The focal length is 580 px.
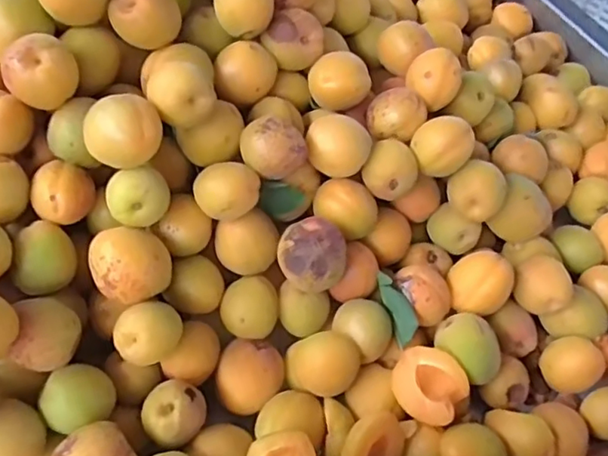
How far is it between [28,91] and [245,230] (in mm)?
150

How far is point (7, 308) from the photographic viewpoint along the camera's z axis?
30.4 cm

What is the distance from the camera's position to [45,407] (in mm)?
321

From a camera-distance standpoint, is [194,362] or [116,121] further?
[194,362]

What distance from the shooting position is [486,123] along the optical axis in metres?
0.47

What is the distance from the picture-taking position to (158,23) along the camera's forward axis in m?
0.36

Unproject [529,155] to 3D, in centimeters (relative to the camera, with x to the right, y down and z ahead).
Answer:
(17.5, -5.6, 44.7)

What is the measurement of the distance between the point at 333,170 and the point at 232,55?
104 millimetres

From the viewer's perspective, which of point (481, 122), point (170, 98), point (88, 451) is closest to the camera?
point (88, 451)

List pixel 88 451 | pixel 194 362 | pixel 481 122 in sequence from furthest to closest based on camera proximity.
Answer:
1. pixel 481 122
2. pixel 194 362
3. pixel 88 451

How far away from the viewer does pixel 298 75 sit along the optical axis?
0.42m

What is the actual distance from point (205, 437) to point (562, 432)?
221mm

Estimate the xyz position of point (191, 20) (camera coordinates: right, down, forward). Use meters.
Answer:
(-0.079, -0.146, 0.407)

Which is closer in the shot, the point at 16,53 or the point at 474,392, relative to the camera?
the point at 16,53

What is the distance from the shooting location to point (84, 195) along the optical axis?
356mm

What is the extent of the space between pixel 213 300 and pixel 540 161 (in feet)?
0.89

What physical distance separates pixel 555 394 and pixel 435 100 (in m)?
0.23

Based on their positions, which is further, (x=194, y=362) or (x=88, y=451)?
(x=194, y=362)

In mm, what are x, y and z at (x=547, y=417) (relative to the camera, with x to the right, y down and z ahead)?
(153, 119, 364)

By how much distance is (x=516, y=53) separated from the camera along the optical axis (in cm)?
53.6

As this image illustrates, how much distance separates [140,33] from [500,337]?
31.4 centimetres

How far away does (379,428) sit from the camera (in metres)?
0.34

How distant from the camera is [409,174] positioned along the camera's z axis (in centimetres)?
39.8
